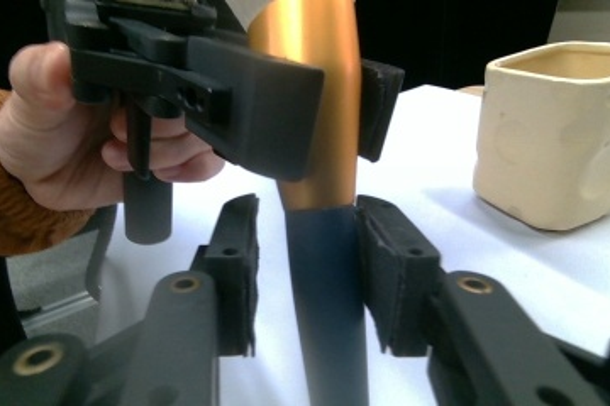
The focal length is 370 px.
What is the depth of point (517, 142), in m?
0.246
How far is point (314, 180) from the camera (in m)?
0.097
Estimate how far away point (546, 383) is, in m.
0.047
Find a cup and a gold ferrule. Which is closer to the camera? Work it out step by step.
Cup: pixel (554, 141), depth ≈ 22.3 cm
Gold ferrule: pixel (302, 29), depth ≈ 8.3 cm
Compare the depths: 8.3 < 22.3
Answer: gold ferrule
